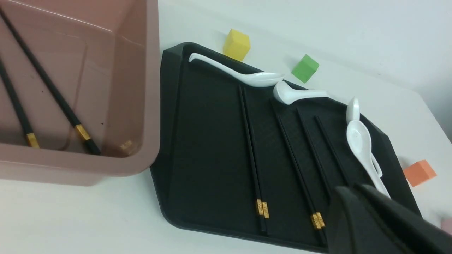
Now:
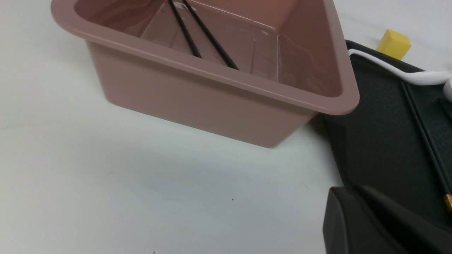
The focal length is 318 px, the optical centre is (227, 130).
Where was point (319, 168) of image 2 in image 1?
[143, 196]
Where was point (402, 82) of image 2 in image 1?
[240, 85]
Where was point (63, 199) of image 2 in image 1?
out of view
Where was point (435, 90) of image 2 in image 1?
[269, 90]
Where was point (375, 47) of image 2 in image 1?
[221, 45]
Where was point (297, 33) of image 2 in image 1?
[128, 47]
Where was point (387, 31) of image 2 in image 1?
[231, 31]
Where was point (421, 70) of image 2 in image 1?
[258, 70]
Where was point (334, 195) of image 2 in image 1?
on the gripper
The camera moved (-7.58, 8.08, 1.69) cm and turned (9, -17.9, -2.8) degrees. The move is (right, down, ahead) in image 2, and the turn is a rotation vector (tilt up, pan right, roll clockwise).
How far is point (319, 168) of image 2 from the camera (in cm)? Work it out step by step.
In image 1: (143, 196)
Lens distortion: small
Without the rotation = (143, 196) rotated by (-9, 17.9, 2.8) degrees = (239, 246)
Disparity in x = 239 - 319 = -80 px
Pixels from centre = 239 - 227 = 12 px
Depth = (focal length * move right - pixels from centre * move ahead) / disparity = (318 * (-7.58) - 12 * 1.69) / (-80) = (-2410.44 - 20.28) / (-80) = -2430.72 / (-80) = 30.4 cm
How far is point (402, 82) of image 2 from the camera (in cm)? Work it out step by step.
In image 1: (240, 85)
Lens distortion: small
Without the rotation = (240, 85) rotated by (-9, 17.9, 2.8) degrees = (345, 138)
Disparity in x = 345 - 402 = -57 px
Pixels from centre = 345 - 227 = 118 px
Depth = (focal length * move right - pixels from centre * move ahead) / disparity = (318 * (-7.58) - 118 * 1.69) / (-57) = (-2410.44 - 199.42) / (-57) = -2609.86 / (-57) = 45.8 cm
